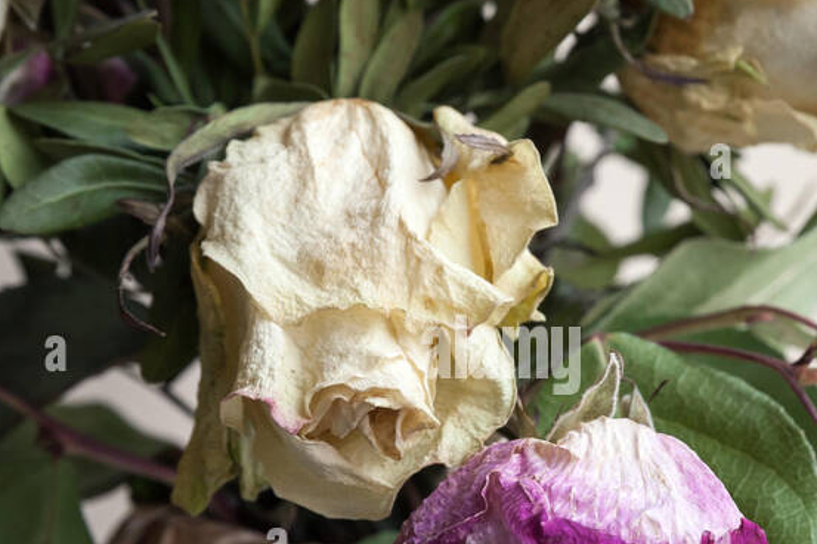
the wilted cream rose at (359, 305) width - 0.046m
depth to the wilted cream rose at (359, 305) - 0.293m
